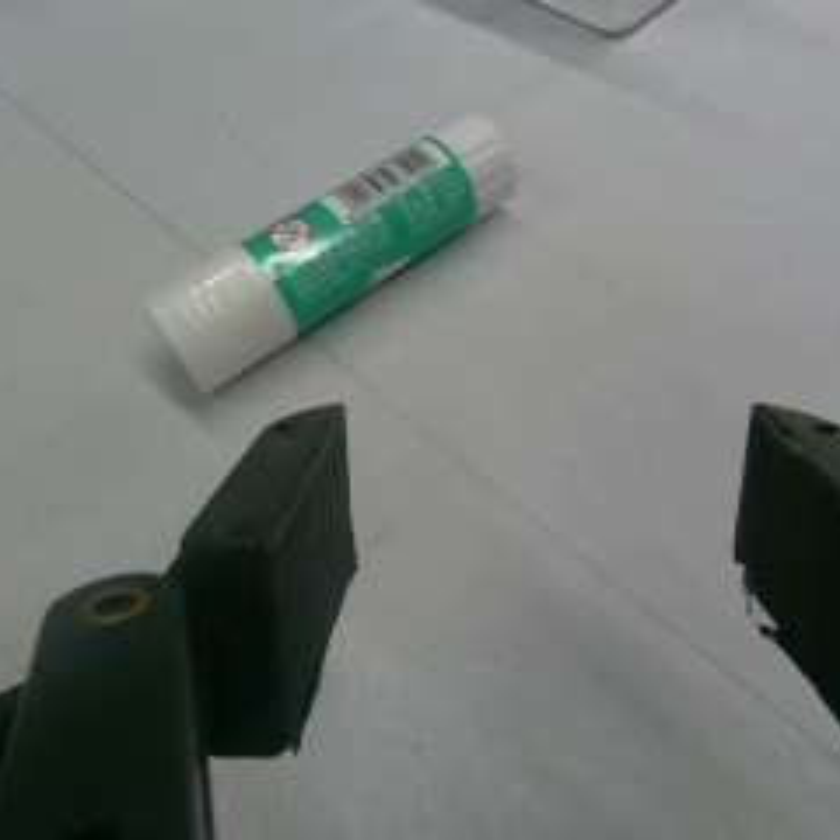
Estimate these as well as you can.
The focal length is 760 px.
camera depth of the glue stick at (327, 246) (millimetres):
176
the glue stick at (327, 246) estimated length (millimetres):
95
width of the glue stick at (327, 246) in scene (millimetres):
23
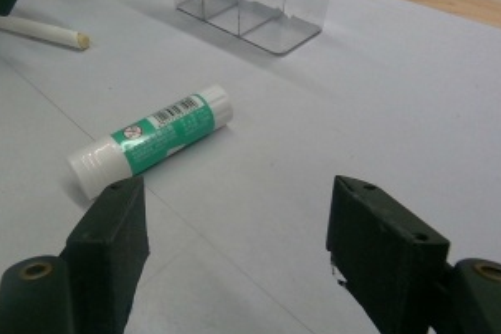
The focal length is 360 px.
camera depth of the green-and-white glue stick at (154, 134) (millimetres):
191
the green-and-white glue stick at (154, 134) estimated length (millimetres):
95
width of the green-and-white glue stick at (154, 134) in scene (millimetres):
24
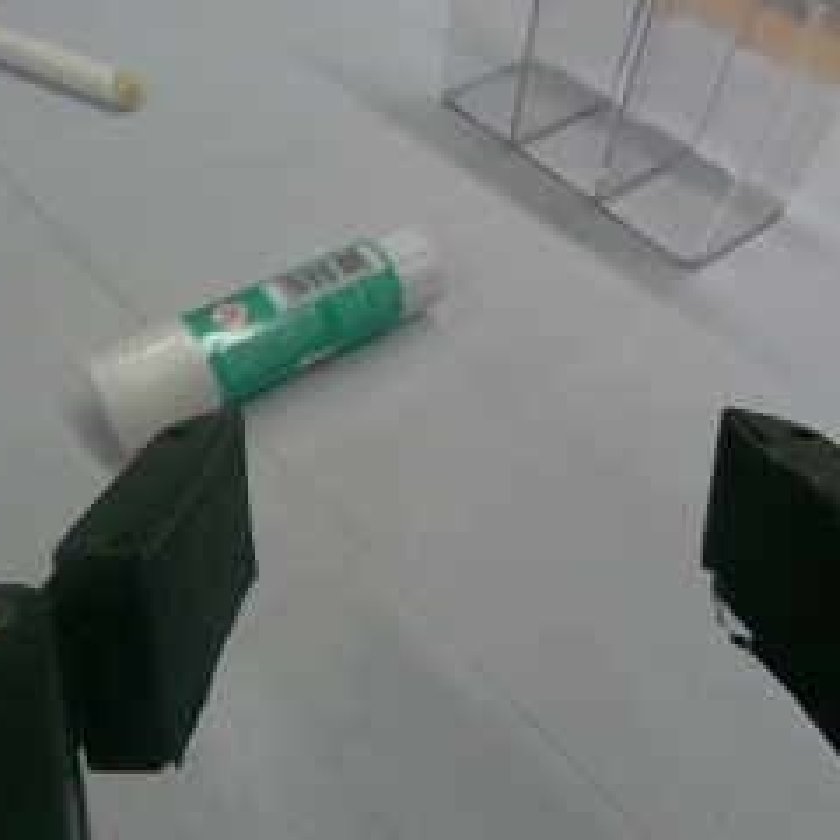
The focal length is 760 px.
camera depth of the glue stick at (267, 330) (millimetres):
189
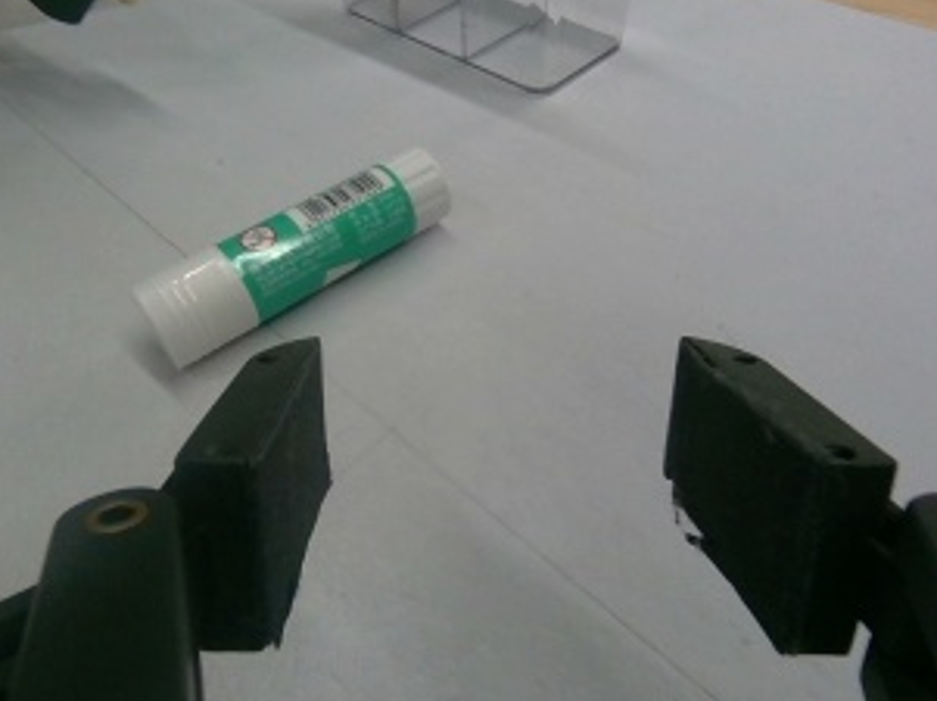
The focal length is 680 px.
camera depth of the glue stick at (294, 253) (millimetres):
188
